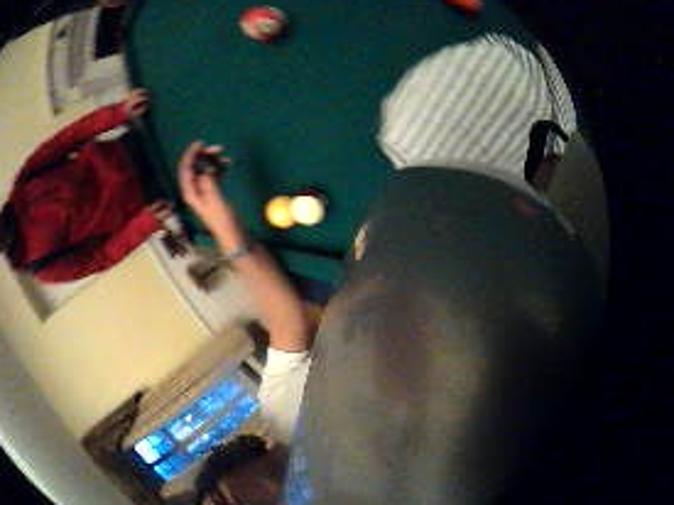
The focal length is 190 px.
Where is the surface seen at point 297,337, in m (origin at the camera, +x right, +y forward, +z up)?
(-0.081, 0.403, -0.193)

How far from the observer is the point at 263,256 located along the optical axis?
319 millimetres

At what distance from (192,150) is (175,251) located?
2.106m

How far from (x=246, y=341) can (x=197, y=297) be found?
32.84 inches

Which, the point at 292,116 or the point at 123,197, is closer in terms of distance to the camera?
the point at 292,116

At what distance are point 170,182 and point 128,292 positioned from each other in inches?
72.92

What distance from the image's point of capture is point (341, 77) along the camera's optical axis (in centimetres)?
18.3

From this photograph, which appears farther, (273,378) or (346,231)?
(273,378)

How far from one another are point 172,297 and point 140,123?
1.977m

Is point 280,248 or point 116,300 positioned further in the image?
point 116,300

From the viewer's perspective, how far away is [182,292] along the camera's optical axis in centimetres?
175.8

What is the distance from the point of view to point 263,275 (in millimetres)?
323

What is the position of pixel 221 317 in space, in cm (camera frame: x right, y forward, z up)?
(-143.9, 207.5, -87.4)

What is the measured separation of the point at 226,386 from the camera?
1.830 m

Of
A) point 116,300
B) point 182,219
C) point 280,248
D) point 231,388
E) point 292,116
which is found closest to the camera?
point 292,116

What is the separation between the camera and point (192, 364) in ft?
4.865

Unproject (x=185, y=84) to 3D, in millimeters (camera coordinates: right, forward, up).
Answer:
(-345, 263, 436)

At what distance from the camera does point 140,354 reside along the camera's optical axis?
1.170 m

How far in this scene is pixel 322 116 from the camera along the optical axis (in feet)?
0.737

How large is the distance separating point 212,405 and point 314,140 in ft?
9.507

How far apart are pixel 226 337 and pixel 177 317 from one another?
642mm

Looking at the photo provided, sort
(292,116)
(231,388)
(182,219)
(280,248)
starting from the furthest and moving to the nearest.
(231,388) > (182,219) > (280,248) > (292,116)

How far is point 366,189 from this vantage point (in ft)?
0.845
